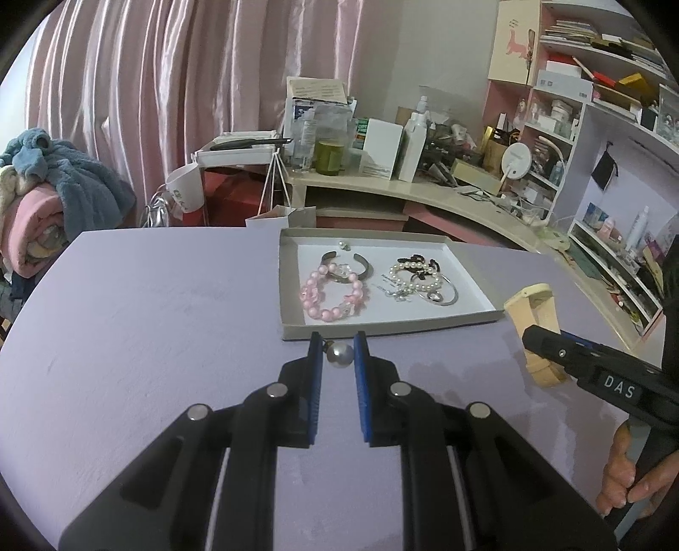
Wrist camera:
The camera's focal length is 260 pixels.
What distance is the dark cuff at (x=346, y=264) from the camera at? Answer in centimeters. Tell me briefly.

Looking through the camera, the dark cuff at (x=346, y=264) is about 34.5 cm away.

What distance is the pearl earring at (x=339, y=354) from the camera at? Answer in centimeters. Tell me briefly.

Looking through the camera, the pearl earring at (x=339, y=354) is about 11.9 cm away.

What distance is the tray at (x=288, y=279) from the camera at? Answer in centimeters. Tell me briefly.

Looking through the camera, the tray at (x=288, y=279) is about 32.8 cm away.

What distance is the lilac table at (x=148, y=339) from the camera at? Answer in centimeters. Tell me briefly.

Looking through the camera, the lilac table at (x=148, y=339) is about 22.4 cm away.

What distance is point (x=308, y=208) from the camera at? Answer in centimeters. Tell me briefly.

Looking through the camera, point (x=308, y=208) is about 69.7 cm away.

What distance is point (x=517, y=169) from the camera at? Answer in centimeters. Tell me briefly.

Looking through the camera, point (x=517, y=169) is about 80.6 cm away.

